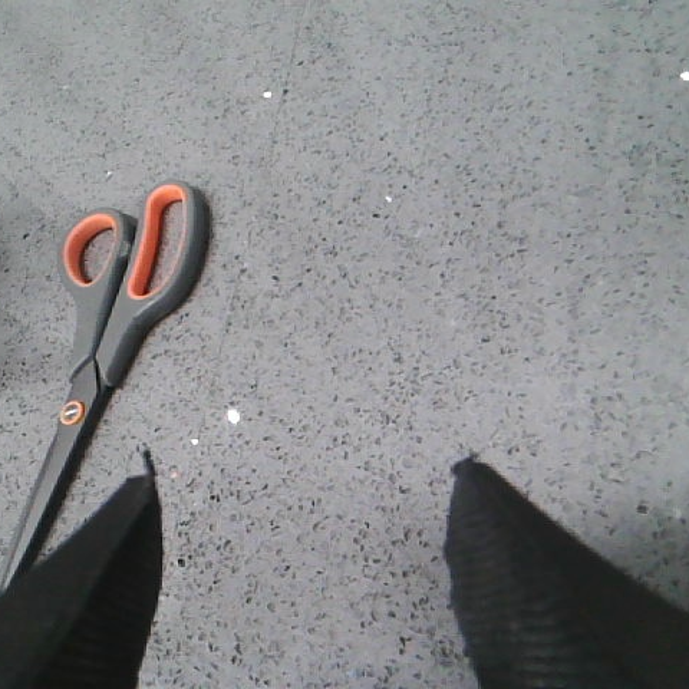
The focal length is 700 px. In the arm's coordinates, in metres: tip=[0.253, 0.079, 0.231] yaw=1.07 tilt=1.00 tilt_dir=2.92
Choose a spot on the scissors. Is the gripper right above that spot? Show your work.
Scissors: at (119, 309)
Going straight down, the gripper lands at: (472, 636)
Error right in the image ~ -0.129 m
Error up in the image ~ 0.142 m
Image right, in the arm's axes = (cos(yaw), sin(yaw)) = (cos(1.07), sin(1.07)) = (0.480, 0.877)
Image up, in the arm's axes = (-sin(yaw), cos(yaw)) = (-0.877, 0.480)
Move = error right * image right + error up * image up = -0.129 * (0.480, 0.877) + 0.142 * (-0.877, 0.480) = (-0.186, -0.045) m
Target = tip + move = (0.253, 0.079) + (-0.186, -0.045) = (0.067, 0.034) m
Length of the move = sqrt((-0.186)**2 + (-0.045)**2) = 0.191 m
Lined up (within 0.02 m)? 0.191 >= 0.02, so no
